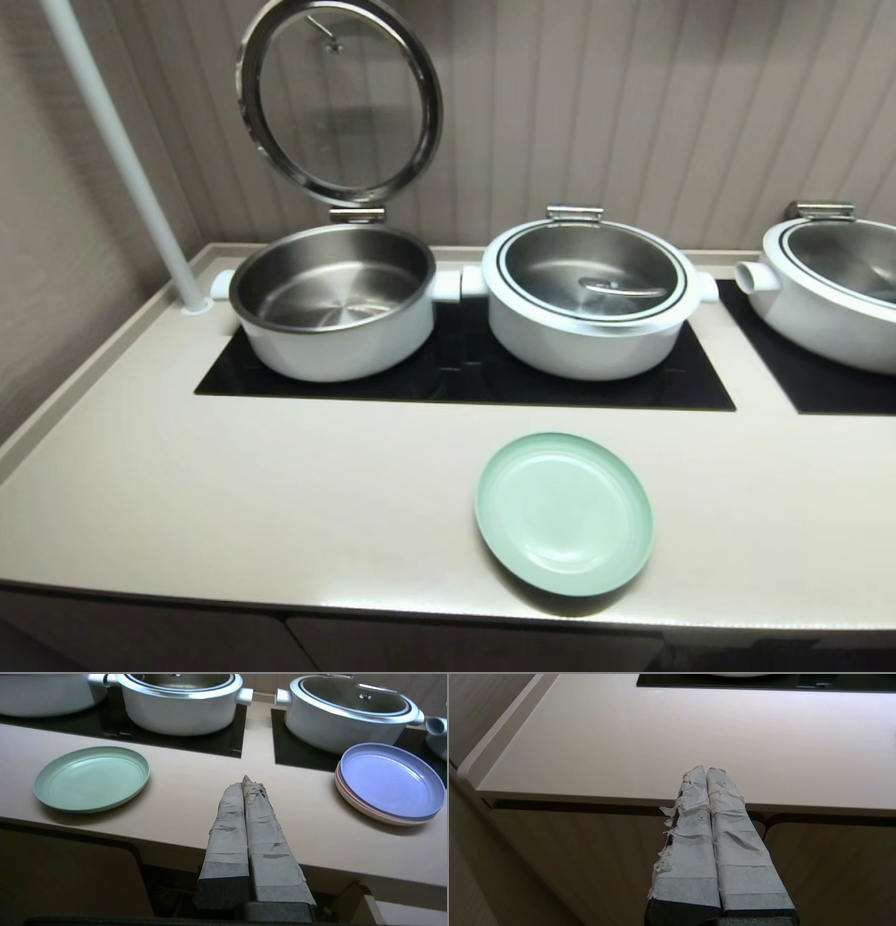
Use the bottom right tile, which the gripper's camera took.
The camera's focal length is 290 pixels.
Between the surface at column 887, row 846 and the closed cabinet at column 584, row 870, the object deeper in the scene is the closed cabinet at column 584, row 870.
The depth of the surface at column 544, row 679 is 0.510 metres.
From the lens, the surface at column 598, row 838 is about 0.422 metres away.
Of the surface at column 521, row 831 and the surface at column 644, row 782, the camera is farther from the surface at column 521, row 831.
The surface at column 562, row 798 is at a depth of 0.360 metres.
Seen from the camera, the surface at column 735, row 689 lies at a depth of 0.508 metres.
